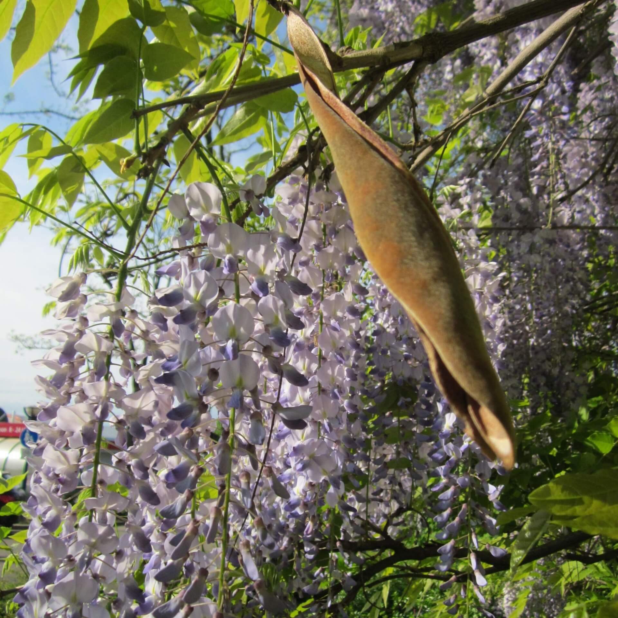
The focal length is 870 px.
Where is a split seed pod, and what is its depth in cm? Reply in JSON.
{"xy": [408, 253], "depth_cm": 25.3}
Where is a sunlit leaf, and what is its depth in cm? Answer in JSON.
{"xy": [178, 32], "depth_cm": 49.8}
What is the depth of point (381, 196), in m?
0.261
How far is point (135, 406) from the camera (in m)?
0.438
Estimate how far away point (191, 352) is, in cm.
38.2
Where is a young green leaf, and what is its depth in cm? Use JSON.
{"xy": [528, 538], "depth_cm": 42.6}
